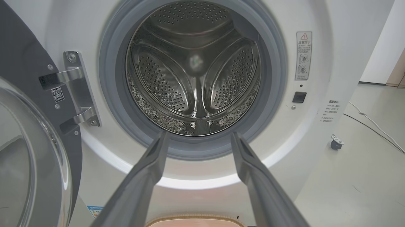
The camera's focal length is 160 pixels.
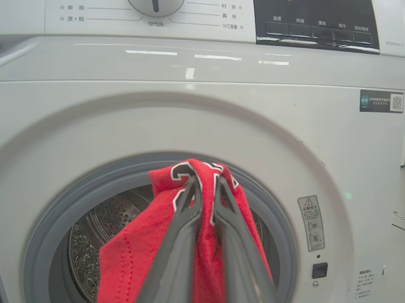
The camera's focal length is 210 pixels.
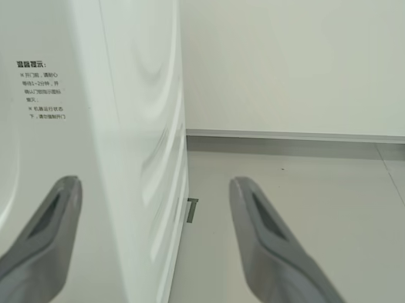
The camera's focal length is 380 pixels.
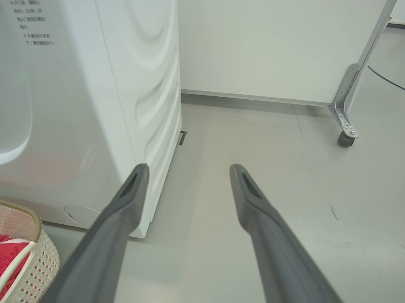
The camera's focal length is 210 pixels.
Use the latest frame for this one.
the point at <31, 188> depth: 35.0 centimetres
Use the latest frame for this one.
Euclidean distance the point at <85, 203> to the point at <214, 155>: 44.3 centimetres
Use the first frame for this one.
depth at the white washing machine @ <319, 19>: 20.0 centimetres
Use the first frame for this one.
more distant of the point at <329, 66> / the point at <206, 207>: the point at <206, 207>
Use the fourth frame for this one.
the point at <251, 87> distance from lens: 83.8 centimetres
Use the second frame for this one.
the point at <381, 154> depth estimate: 23.0 centimetres
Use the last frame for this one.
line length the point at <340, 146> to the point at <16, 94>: 89.0 centimetres
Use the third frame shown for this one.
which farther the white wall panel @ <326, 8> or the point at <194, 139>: the point at <194, 139>
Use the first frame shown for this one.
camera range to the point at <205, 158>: 33.4 centimetres
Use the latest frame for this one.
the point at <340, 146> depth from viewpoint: 77.1 centimetres
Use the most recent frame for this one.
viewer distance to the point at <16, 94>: 23.9 centimetres
